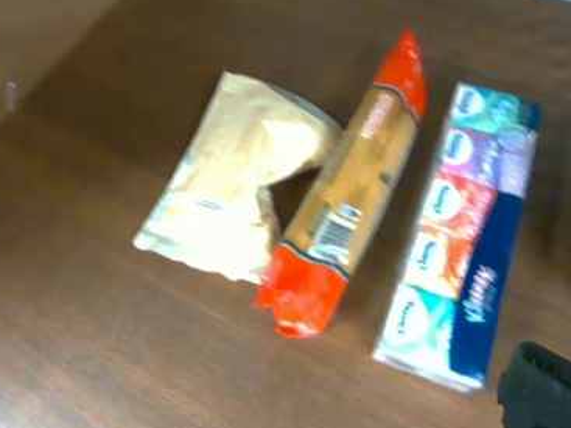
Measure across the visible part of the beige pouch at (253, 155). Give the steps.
Actual size ≈ 19.6 cm
Edge pixels: (193, 267), (287, 93)
Size in pixels = sqrt((287 - 193)^2 + (267 - 93)^2) = 198 px
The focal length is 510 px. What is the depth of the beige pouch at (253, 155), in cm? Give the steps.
Distance from the camera = focal length * actual size / size in pixels = 510 * 19.6 / 198 = 50.5 cm
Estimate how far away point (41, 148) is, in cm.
57.3
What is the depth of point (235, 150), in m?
0.492
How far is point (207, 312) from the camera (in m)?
0.450
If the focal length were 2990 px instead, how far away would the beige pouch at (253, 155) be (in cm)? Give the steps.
Distance from the camera = focal length * actual size / size in pixels = 2990 * 19.6 / 198 = 296.0 cm
